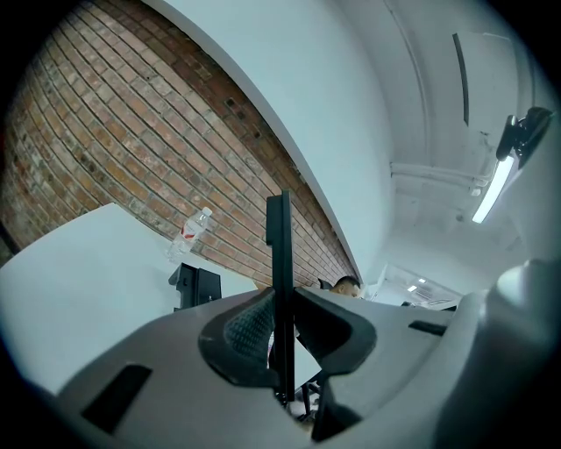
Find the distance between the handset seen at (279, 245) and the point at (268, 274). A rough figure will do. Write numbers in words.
Eight hundred forty millimetres.
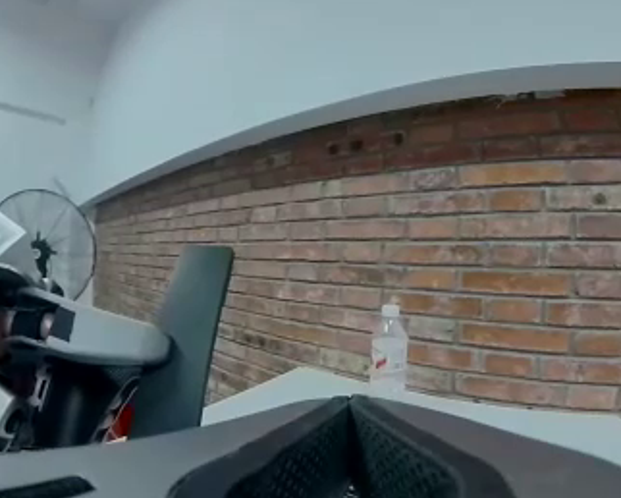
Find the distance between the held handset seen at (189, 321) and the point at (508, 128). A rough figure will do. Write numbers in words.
Six hundred ninety-seven millimetres.
